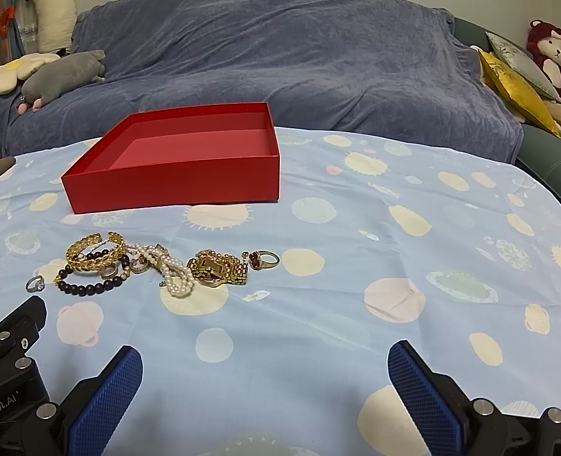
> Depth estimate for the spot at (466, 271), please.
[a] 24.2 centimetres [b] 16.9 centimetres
a
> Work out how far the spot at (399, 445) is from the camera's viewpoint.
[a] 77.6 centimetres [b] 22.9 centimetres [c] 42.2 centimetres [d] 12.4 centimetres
d
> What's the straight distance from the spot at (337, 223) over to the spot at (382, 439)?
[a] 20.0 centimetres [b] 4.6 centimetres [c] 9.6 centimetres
a
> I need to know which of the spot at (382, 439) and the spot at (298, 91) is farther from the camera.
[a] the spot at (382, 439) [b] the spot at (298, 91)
b
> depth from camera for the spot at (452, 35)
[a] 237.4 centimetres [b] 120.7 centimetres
b
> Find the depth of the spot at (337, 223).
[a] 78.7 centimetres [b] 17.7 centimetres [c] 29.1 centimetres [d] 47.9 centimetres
c
